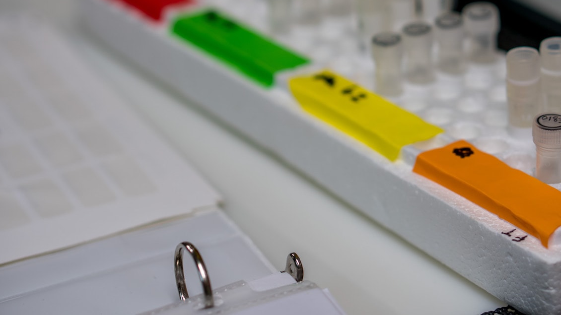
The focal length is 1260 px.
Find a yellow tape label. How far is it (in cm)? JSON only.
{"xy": [360, 113], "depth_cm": 44.4}
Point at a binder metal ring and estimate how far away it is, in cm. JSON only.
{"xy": [200, 273], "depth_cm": 37.1}
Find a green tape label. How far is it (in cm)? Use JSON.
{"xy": [237, 46], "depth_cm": 50.3}
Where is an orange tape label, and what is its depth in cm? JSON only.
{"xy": [499, 188], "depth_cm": 39.8}
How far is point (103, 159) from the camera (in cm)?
47.3
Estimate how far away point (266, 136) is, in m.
0.483
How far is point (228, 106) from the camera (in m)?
0.501
